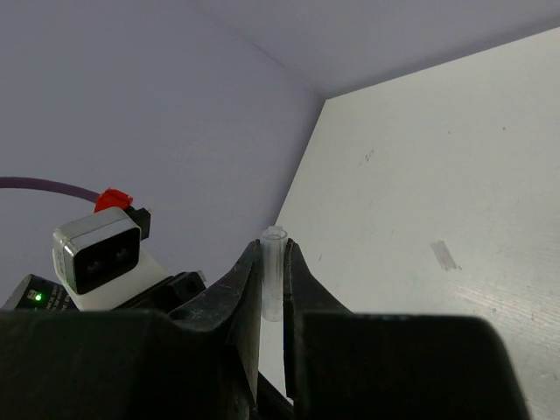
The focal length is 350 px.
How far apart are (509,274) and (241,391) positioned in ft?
1.311

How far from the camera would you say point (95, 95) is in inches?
26.24

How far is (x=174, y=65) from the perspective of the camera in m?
0.734

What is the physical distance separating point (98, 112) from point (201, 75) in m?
0.229

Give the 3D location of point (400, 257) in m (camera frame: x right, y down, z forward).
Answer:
(0.167, 0.073, 0.506)

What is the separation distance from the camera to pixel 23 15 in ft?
1.972

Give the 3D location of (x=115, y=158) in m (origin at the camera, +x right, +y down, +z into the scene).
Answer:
(-0.348, -0.100, 0.693)

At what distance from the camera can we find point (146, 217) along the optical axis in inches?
8.89

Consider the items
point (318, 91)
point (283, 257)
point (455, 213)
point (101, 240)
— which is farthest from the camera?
point (318, 91)

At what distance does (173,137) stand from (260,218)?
0.277 meters

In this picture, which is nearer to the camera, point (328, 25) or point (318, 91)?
point (328, 25)

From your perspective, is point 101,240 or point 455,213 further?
point 455,213

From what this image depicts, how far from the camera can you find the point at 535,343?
33.2 cm

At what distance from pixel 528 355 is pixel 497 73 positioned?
37.9 cm

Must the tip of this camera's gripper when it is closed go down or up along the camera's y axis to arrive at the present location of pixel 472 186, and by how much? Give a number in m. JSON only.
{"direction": "up", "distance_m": 0.047}

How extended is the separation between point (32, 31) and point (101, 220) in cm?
62.3

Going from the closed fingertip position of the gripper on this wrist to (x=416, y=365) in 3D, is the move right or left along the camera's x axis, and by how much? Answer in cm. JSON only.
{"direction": "right", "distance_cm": 1.7}

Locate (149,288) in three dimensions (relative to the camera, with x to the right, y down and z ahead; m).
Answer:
(-0.094, 0.055, 0.234)

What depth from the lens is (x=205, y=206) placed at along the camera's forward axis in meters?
0.791

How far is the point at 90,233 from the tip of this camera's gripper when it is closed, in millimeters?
116

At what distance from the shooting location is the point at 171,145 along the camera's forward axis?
743mm

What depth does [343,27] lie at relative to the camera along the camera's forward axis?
2.067 ft

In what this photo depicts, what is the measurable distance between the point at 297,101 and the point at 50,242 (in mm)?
634

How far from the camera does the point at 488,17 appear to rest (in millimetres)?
486

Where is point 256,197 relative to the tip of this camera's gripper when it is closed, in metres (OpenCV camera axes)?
(-0.069, -0.045, 0.700)

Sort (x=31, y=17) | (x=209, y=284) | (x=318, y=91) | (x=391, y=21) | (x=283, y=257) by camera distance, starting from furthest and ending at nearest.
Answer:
(x=318, y=91), (x=209, y=284), (x=31, y=17), (x=391, y=21), (x=283, y=257)

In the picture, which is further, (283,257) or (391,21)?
(391,21)
